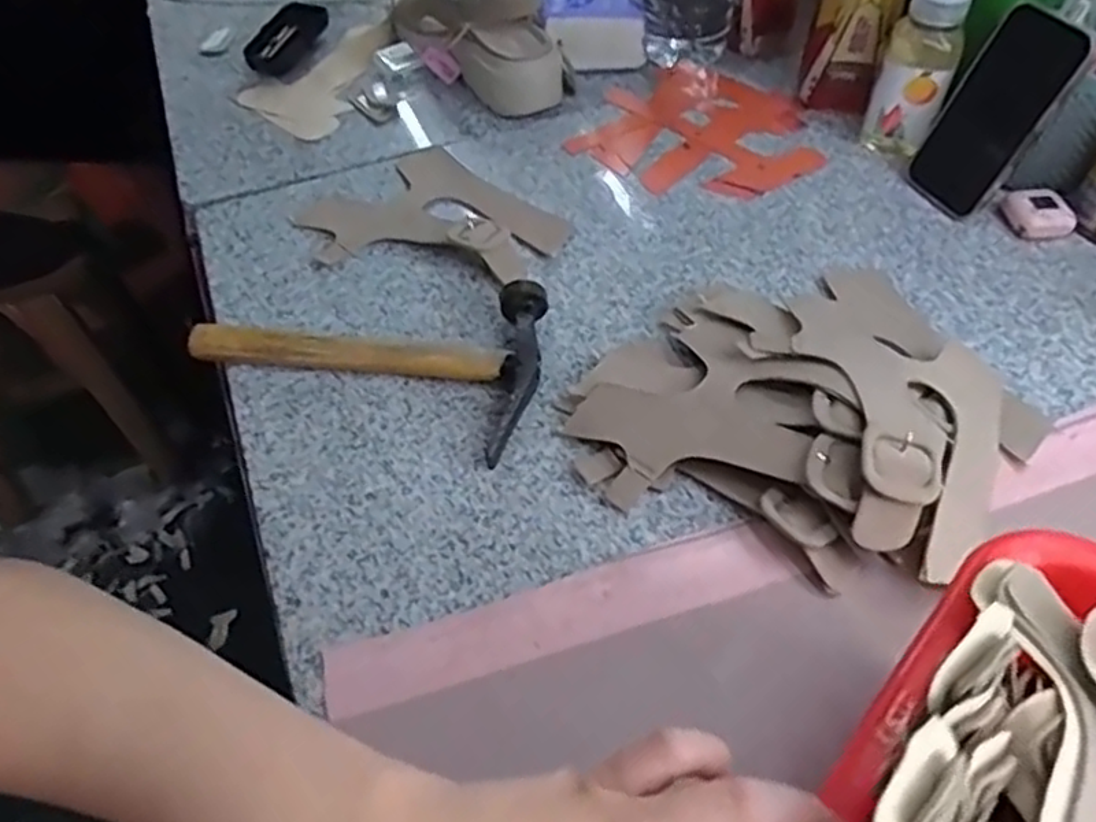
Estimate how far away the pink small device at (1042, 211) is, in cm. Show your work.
Opposite edges: (1001, 215), (1075, 216)
Actual size ≈ 5.7 cm
Size in pixels = √((1075 − 1001)² + (216 − 215)²) = 74 px
Focal length ≈ 810 px
Distance from the camera = focal length × actual size / size in pixels = 810 × 5.7 / 74 = 62.4 cm
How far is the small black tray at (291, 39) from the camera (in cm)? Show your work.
Opposite edges: (321, 5), (254, 72)
Actual size ≈ 9.8 cm
Size in pixels = √((321 − 254)² + (72 − 5)²) = 95 px
Distance from the camera = focal length × actual size / size in pixels = 810 × 9.8 / 95 = 83.6 cm
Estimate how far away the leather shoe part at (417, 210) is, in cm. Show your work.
Opposite edges: (303, 207), (570, 236)
Actual size ≈ 21.2 cm
Size in pixels = √((570 − 303)² + (236 − 207)²) = 269 px
Distance from the camera = focal length × actual size / size in pixels = 810 × 21.2 / 269 = 63.8 cm
